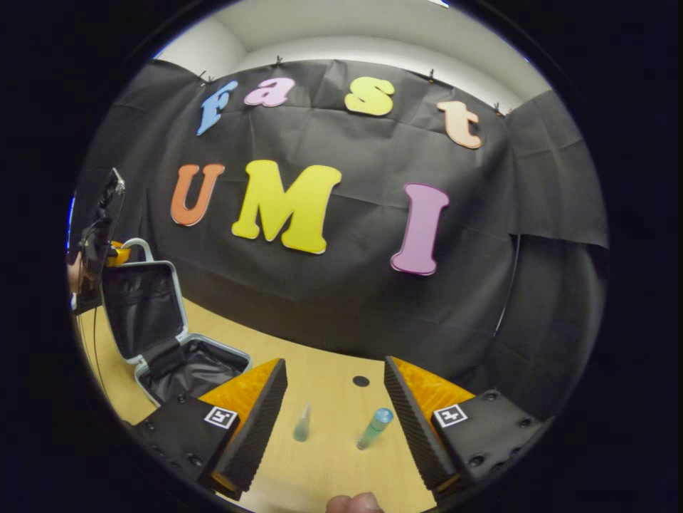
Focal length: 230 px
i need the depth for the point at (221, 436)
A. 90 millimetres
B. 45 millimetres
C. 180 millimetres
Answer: B.
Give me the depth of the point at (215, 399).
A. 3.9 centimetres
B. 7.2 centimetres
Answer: B.
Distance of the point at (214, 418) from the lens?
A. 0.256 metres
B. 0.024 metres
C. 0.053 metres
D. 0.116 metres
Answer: C.
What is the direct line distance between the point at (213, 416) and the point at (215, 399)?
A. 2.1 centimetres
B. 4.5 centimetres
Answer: A.
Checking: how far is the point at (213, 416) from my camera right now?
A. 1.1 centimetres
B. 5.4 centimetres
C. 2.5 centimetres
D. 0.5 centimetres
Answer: B.
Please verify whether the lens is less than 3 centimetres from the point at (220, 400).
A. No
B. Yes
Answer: A.
